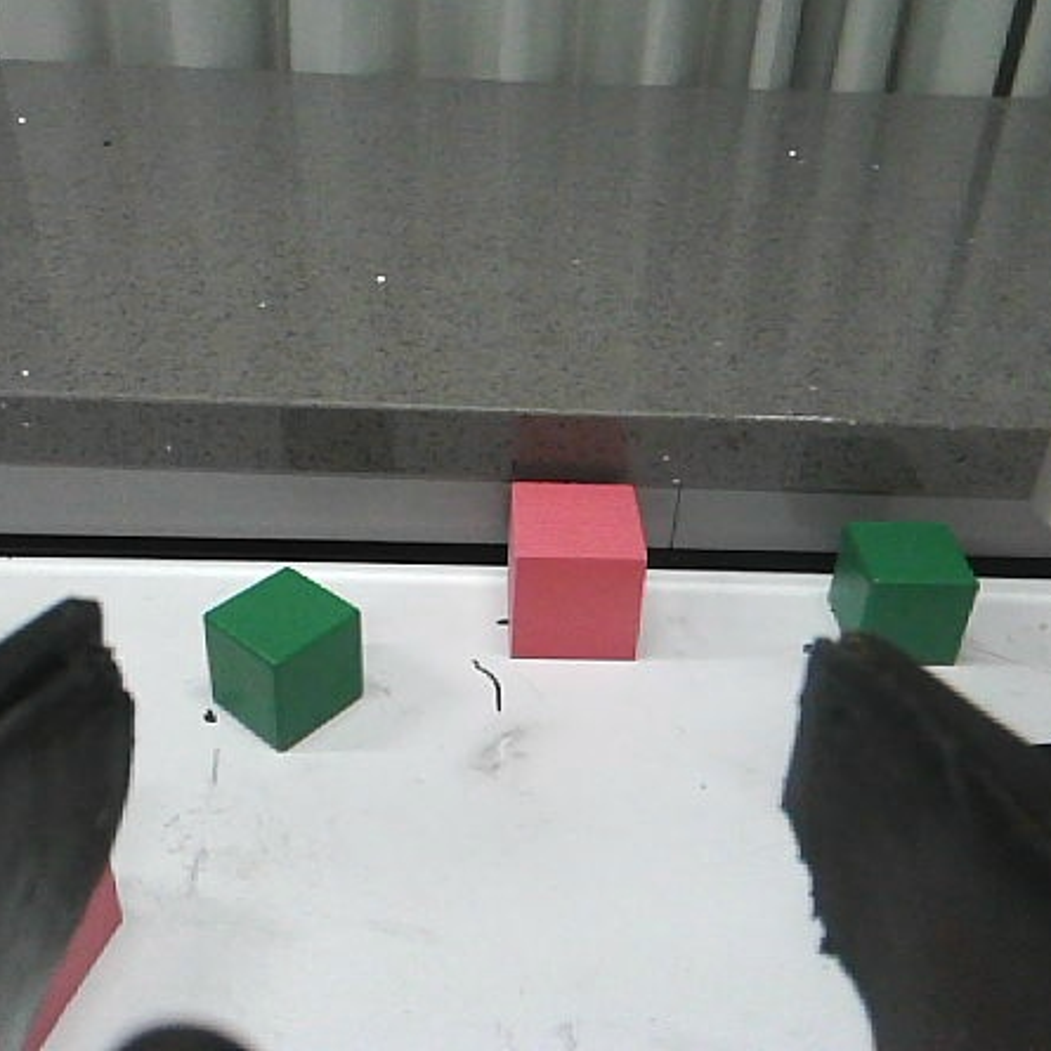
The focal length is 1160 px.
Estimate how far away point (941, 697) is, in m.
0.09
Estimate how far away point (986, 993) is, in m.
0.08
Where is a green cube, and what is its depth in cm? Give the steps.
Position in the image: (284, 638)
Opposite edges: (218, 700), (352, 607)
Apparent size = √((352 − 218)² + (700 − 607)²) = 163 px
Real size ≈ 7.1 cm
Depth = focal length × real size / apparent size = 1160 × 7.1 / 163 = 50.5 cm
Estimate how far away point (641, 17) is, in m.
1.07
